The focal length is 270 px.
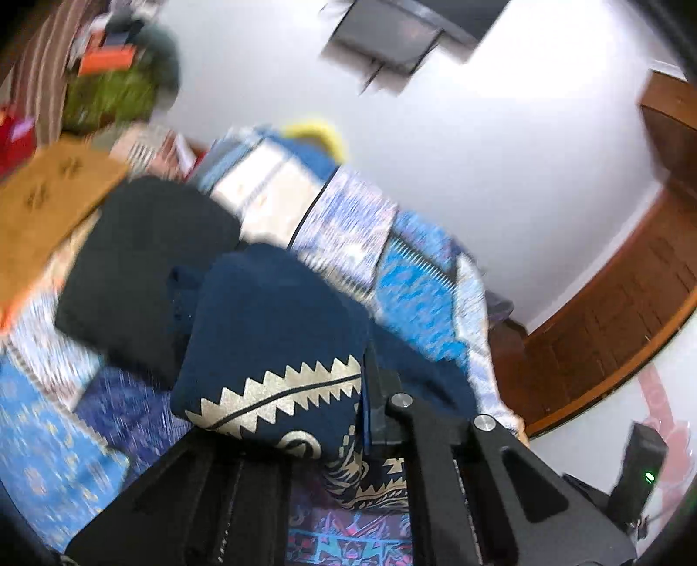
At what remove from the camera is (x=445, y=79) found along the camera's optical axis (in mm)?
903

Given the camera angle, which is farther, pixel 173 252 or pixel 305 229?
pixel 305 229

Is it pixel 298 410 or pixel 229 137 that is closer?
pixel 298 410

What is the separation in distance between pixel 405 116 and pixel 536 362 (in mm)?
1923

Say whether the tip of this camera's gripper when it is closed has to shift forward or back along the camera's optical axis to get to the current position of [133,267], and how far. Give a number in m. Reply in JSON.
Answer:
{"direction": "forward", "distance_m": 0.055}

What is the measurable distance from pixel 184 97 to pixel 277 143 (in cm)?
110.0

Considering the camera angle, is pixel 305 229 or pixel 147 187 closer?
pixel 147 187

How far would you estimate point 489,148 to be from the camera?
109.2cm

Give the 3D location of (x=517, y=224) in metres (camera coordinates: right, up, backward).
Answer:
(1.008, 0.335, -1.348)

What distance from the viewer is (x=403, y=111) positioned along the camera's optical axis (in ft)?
3.41

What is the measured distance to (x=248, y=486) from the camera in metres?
0.04

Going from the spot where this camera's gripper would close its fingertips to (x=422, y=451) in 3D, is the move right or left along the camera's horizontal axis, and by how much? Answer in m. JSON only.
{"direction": "right", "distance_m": 0.019}

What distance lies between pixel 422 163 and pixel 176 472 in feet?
4.54

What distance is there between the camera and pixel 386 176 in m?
1.27

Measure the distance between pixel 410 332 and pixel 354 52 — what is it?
3.865 ft

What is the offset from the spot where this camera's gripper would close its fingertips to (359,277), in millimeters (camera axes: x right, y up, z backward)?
(19, 41, -344)

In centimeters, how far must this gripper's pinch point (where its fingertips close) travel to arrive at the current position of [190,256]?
21.7

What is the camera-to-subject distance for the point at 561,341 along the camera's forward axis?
1.48m

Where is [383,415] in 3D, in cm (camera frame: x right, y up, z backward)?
(1.1, -4.1, -7.4)

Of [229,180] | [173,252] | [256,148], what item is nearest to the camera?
[173,252]

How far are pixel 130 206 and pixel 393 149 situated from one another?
1197mm

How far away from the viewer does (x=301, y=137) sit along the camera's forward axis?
1.16 metres

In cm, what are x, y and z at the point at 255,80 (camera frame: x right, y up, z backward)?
(-44.7, 95.6, -95.4)

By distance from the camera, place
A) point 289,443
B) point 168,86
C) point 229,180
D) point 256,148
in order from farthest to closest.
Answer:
1. point 168,86
2. point 256,148
3. point 229,180
4. point 289,443

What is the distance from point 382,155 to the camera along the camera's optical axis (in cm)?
120.1

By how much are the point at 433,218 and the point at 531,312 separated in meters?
1.26

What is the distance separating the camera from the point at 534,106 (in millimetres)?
879
